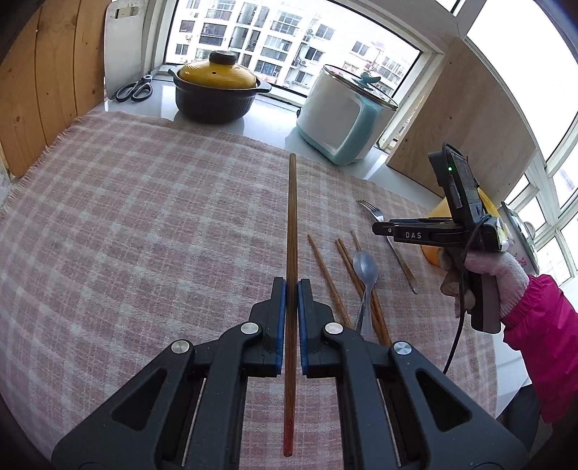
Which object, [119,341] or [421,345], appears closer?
[119,341]

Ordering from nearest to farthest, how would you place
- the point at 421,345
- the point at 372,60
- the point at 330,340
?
the point at 330,340 → the point at 421,345 → the point at 372,60

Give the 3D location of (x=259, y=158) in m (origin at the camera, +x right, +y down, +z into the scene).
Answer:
(-0.046, -0.105, 0.325)

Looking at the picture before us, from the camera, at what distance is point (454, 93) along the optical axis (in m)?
0.345

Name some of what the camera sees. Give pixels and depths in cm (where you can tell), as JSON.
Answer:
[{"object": "spoon", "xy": [366, 275], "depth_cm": 24.9}, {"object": "pink sleeve", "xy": [542, 347]}]

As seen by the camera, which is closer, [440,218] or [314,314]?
[314,314]

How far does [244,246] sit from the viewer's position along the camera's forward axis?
0.232m

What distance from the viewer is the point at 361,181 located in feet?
1.291

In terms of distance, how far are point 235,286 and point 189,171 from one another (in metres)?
0.162

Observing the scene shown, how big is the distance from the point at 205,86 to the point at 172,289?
28.8 cm

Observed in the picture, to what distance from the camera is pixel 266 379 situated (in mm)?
160

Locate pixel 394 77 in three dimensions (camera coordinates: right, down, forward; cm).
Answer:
(27.6, -40.0, 44.3)

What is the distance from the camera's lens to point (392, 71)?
42.9 cm

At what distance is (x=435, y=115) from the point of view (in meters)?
0.395

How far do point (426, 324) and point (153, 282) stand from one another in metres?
0.343

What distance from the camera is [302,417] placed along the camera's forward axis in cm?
14.6

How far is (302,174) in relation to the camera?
34.0cm

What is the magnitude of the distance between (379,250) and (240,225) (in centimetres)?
19.8
